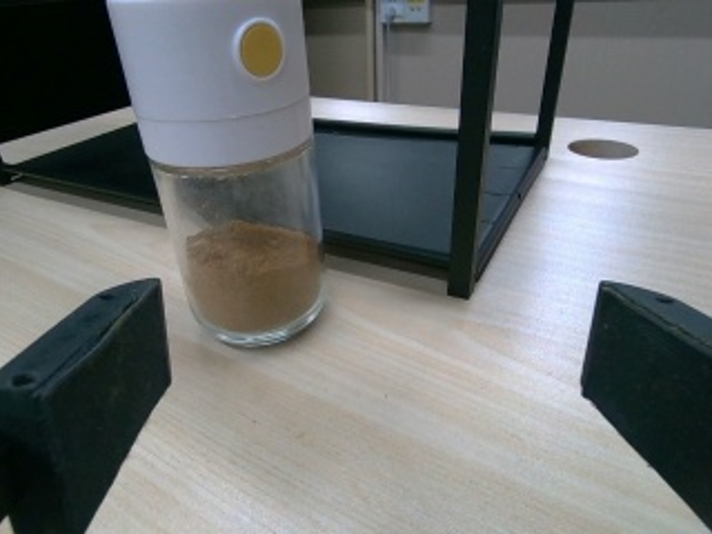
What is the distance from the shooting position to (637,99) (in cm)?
132.3

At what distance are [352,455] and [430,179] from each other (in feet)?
0.724

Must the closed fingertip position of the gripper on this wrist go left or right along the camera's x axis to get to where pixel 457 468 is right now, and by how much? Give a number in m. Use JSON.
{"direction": "right", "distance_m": 0.031}

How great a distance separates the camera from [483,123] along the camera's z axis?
19.3cm

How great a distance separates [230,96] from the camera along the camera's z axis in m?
0.156

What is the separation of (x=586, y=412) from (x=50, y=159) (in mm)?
466

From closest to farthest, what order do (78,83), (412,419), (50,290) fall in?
(412,419)
(50,290)
(78,83)

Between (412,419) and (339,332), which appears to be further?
(339,332)

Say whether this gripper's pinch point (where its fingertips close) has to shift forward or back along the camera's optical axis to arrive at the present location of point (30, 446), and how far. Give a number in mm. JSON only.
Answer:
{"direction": "back", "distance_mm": 57}

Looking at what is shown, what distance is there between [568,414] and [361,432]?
0.246 feet

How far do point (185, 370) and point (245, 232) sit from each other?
0.070 m

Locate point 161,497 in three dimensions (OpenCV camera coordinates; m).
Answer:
(-0.065, 0.076, 0.156)

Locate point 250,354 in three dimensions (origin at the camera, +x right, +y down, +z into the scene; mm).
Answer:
(-47, 39, 211)

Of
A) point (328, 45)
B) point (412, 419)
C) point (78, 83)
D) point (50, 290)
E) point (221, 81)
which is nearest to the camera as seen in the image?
point (221, 81)

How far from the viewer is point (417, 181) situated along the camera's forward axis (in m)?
0.339

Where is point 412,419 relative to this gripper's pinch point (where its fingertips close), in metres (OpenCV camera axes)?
(0.018, 0.049, 0.067)

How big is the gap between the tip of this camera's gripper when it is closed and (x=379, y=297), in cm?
13.0

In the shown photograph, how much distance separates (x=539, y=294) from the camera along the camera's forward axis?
0.240 metres

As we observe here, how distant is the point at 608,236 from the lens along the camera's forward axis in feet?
0.936

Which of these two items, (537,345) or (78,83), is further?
(78,83)

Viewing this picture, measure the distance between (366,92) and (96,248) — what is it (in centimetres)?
159.6

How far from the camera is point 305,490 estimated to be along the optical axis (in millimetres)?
156

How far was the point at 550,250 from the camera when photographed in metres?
0.276

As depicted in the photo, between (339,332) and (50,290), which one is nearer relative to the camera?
(339,332)

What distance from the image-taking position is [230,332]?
0.206 metres

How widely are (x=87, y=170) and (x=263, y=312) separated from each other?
291 mm

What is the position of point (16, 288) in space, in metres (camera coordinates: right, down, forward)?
(-0.194, 0.012, 0.265)
